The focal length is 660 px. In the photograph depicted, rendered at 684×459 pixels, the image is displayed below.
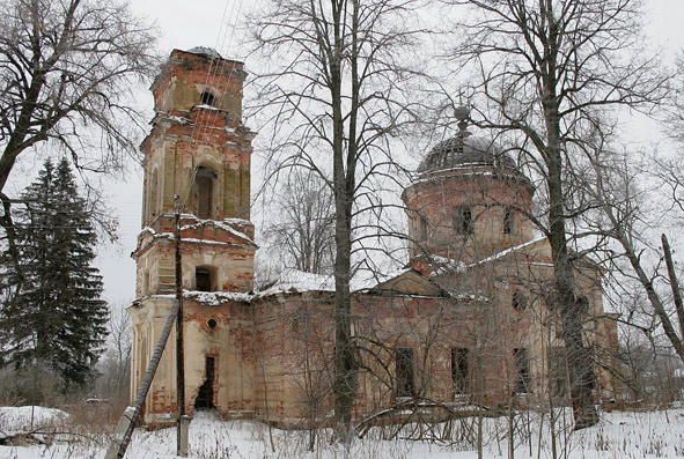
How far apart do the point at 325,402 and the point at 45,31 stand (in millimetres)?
11894

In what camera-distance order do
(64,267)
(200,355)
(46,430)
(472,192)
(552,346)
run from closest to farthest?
(552,346)
(46,430)
(472,192)
(200,355)
(64,267)

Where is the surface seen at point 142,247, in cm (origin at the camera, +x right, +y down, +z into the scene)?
(-758, 70, 2504)

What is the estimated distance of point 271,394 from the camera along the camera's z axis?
2268cm

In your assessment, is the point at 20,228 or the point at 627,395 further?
the point at 627,395

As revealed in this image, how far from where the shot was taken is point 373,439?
1500cm

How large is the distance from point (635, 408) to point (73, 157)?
1832cm

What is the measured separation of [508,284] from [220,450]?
7.82m

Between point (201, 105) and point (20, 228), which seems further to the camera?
point (201, 105)

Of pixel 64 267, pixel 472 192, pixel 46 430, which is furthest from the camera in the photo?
pixel 64 267

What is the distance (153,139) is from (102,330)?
42.7ft

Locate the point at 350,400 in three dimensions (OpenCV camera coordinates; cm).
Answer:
(20, 424, 1633)

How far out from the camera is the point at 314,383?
686 inches

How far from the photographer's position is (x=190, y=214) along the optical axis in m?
24.3

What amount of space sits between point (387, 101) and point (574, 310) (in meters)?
7.24

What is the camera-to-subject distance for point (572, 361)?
12302 millimetres

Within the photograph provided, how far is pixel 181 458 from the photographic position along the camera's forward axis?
11.7 metres

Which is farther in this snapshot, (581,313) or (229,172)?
(229,172)

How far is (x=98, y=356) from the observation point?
111 feet

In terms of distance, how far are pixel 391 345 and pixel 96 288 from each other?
18.7 m

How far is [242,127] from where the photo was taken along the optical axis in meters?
25.9

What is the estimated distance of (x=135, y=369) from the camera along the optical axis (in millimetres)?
24395

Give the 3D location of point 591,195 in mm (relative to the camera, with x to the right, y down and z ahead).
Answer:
(5882, -790, 15558)
